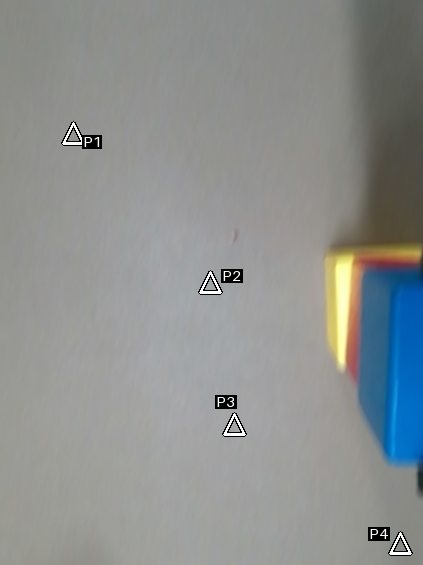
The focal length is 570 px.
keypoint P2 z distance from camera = 29.7 centimeters
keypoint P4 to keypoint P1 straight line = 28.3 centimeters
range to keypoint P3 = 30.3 centimeters
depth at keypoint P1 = 29.7 centimeters
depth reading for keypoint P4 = 30.0 centimeters
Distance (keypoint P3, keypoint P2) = 7.8 centimeters
